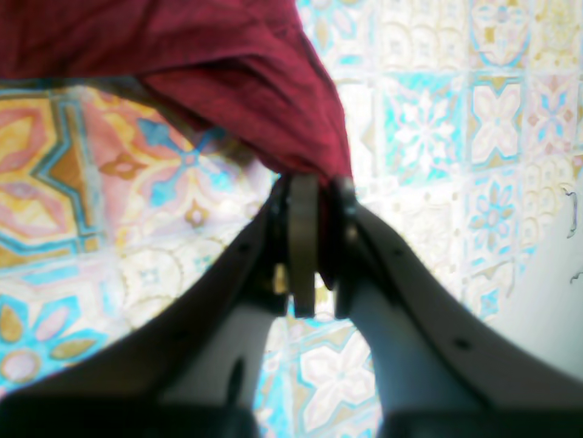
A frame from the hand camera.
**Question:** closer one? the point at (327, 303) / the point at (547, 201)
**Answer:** The point at (327, 303).

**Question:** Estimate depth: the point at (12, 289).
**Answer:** 165 millimeters.

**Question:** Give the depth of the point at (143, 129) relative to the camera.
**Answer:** 177 millimeters.

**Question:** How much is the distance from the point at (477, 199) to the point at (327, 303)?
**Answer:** 171 millimeters.

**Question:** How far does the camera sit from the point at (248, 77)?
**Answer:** 163 millimeters.

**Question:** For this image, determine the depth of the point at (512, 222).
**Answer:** 317 millimeters.

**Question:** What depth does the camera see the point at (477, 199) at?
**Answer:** 290 millimeters.

